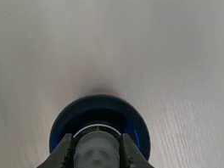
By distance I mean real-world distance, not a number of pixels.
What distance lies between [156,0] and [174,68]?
0.214 ft

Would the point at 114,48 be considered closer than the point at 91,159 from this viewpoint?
No

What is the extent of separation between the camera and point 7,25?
30.8 centimetres

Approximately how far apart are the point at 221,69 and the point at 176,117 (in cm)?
6.1

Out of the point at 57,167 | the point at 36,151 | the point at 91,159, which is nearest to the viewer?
the point at 57,167

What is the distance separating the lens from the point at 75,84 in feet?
1.014

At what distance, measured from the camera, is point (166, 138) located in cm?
31.1

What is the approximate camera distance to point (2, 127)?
12.06 inches

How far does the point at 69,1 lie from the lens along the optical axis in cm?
31.0

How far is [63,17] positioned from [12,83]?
0.077 m

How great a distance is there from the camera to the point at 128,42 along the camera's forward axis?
31.1 cm

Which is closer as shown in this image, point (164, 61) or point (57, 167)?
point (57, 167)

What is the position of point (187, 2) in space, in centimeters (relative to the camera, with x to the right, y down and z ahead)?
(7.0, -7.5, 31.4)

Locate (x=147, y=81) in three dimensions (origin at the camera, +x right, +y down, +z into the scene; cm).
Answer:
(3.3, -0.2, 31.1)

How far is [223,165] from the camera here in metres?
0.313

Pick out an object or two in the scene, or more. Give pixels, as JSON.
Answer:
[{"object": "clear nozzle", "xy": [96, 164]}, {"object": "dark blue cap", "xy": [99, 108]}]

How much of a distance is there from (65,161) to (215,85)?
0.233m

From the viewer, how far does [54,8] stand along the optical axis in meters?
0.309
